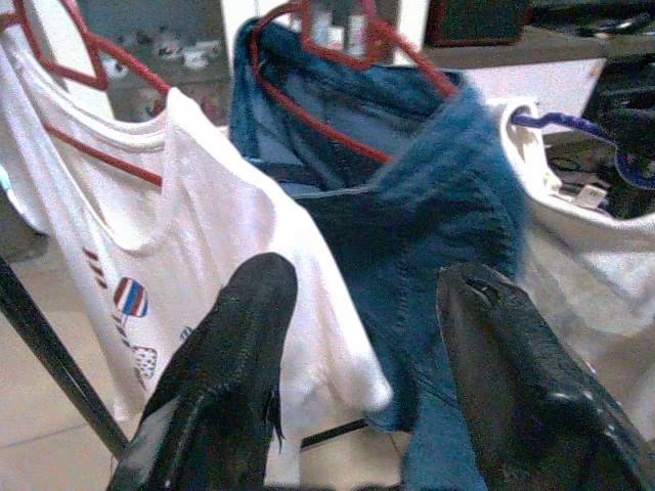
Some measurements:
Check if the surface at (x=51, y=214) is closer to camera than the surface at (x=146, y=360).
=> yes
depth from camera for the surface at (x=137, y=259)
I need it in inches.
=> 13.1 inches
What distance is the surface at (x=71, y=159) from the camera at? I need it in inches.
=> 11.7 inches
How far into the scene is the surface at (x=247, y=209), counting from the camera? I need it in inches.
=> 8.4 inches
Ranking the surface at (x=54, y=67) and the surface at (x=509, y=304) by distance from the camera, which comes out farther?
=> the surface at (x=54, y=67)
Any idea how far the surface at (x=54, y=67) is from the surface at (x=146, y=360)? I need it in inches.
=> 11.1 inches
